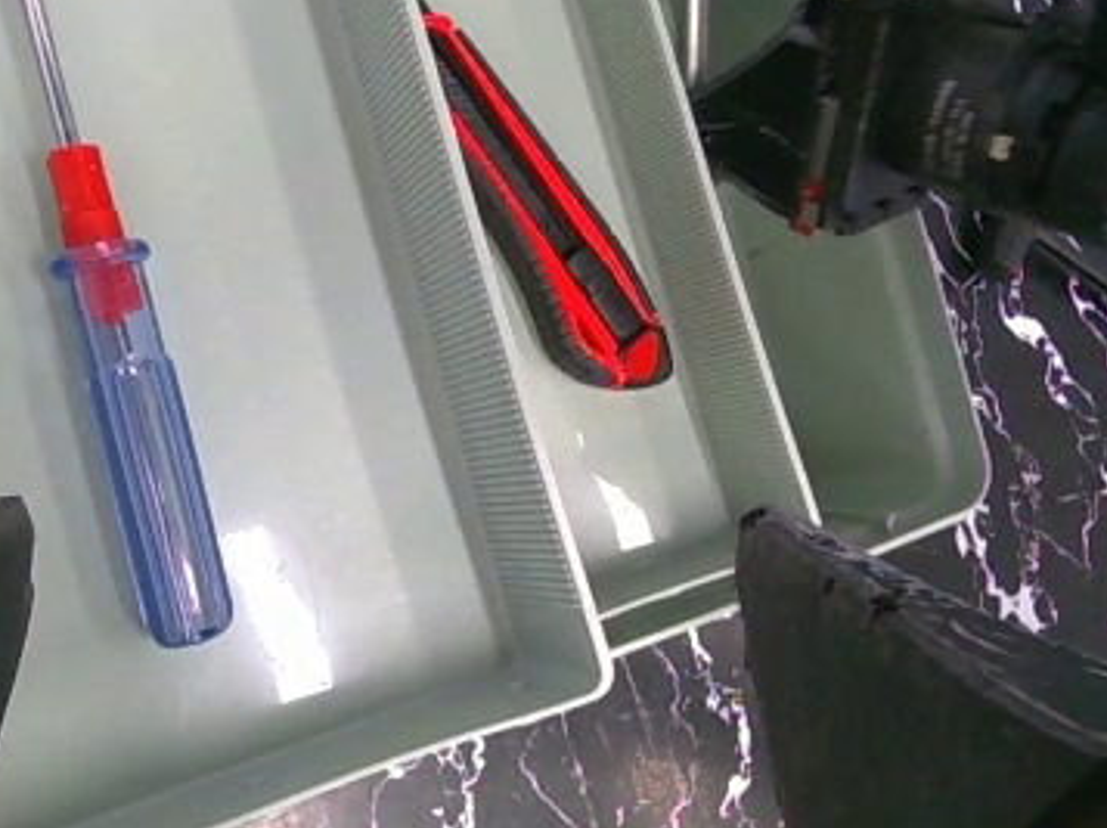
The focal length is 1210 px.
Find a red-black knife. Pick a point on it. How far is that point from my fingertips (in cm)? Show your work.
Where the fingertips would meet: at (376, 528), depth ~ 14.9 cm
Red-black knife: at (550, 206), depth ~ 40.1 cm
Forward = object depth - fingertip depth = 40.1 - 14.9 = 25.2 cm
Right of the fingertips ~ 5.4 cm
Down from the fingertips ~ -7.4 cm
Straight-line distance = sqrt(forward**2 + right**2 + down**2) = sqrt(25.2**2 + 5.4**2 + (-7.4)**2) = 26.8 cm
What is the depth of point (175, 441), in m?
0.28
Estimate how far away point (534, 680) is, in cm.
30.2
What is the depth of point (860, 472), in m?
0.53
